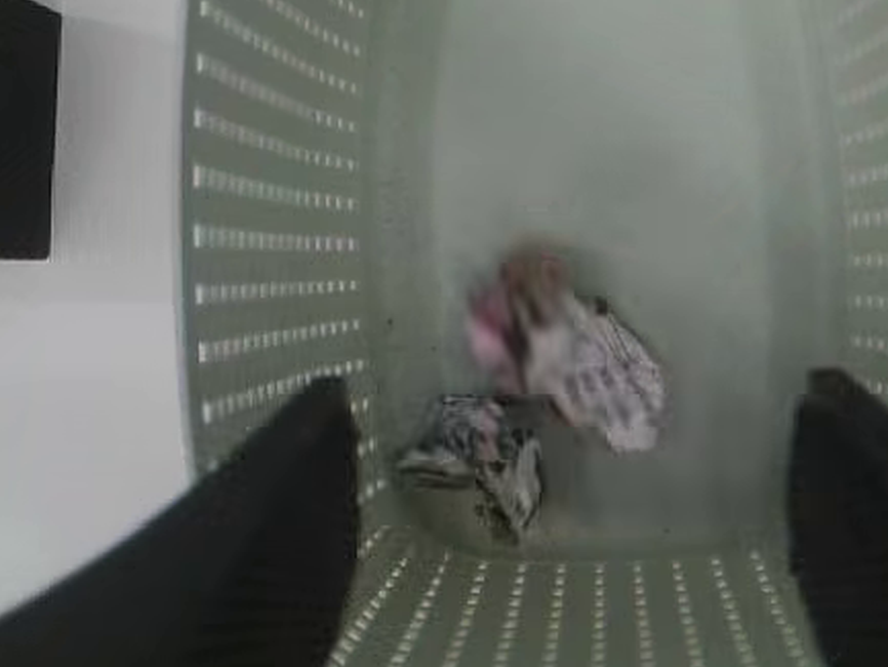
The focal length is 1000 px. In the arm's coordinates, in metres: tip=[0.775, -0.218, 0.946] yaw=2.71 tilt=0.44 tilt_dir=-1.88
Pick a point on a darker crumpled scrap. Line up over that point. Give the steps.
Darker crumpled scrap: at (474, 456)
Spot straight below the gripper: (587, 289)
Error right in the picture ≈ -0.029 m
Error up in the picture ≈ -0.041 m
Picture right, in the arm's axes = (cos(yaw), sin(yaw)) = (cos(2.71), sin(2.71)) = (-0.908, 0.418)
Picture up, in the arm's axes = (-sin(yaw), cos(yaw)) = (-0.418, -0.908)
Move = error right * picture right + error up * picture up = -0.029 * (-0.908, 0.418) + (-0.041) * (-0.418, -0.908) = (0.043, 0.025) m
Goal = tip + move = (0.775, -0.218) + (0.043, 0.025) = (0.818, -0.193) m
Length of the move = sqrt(0.043^2 + 0.025^2) = 0.050 m
Lined up before the move (within 0.02 m)? 0.050 >= 0.02, so no
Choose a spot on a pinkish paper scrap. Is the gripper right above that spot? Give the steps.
Pinkish paper scrap: at (564, 354)
Spot straight below the gripper: (587, 289)
Error right in the picture ≈ -0.006 m
Error up in the picture ≈ -0.016 m
Picture right, in the arm's axes = (cos(yaw), sin(yaw)) = (cos(2.71), sin(2.71)) = (-0.908, 0.418)
Picture up, in the arm's axes = (-sin(yaw), cos(yaw)) = (-0.418, -0.908)
Move = error right * picture right + error up * picture up = -0.006 * (-0.908, 0.418) + (-0.016) * (-0.418, -0.908) = (0.012, 0.012) m
Goal = tip + move = (0.775, -0.218) + (0.012, 0.012) = (0.787, -0.206) m
Length of the move = sqrt(0.012^2 + 0.012^2) = 0.017 m
Lined up (within 0.02 m)? 0.017 < 0.02, so yes
